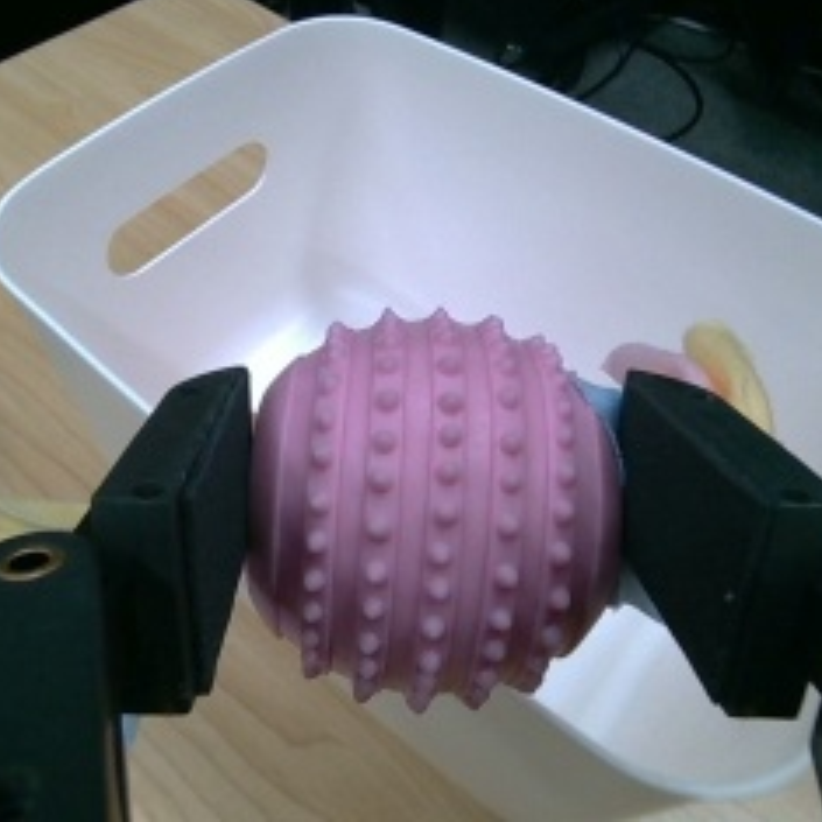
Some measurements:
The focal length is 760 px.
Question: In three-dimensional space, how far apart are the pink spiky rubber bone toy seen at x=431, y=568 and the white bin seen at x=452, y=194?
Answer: About 25.9 cm.

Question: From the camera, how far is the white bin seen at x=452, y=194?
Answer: About 32.7 cm.

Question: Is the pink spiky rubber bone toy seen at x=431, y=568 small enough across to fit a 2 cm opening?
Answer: No.

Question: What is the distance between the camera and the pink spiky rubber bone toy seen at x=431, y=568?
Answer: About 9.3 cm.

